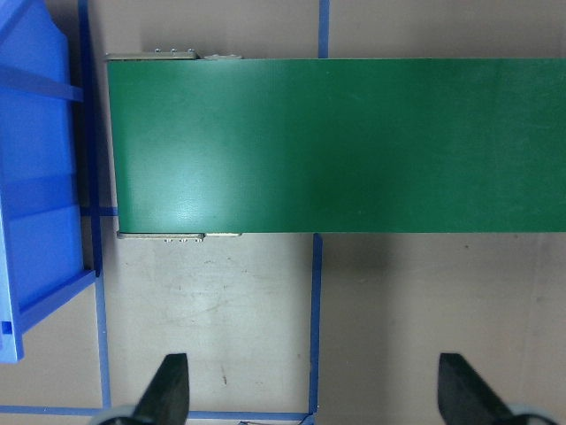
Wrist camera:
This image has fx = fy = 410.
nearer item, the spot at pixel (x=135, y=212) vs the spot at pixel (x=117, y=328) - The spot at pixel (x=135, y=212).
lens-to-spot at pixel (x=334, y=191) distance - 36.3 cm.
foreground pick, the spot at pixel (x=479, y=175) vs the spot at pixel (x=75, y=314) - The spot at pixel (x=479, y=175).
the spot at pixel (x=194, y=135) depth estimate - 35.7 cm.
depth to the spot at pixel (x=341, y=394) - 47.1 cm.
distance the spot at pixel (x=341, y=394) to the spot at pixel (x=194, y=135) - 33.1 cm.
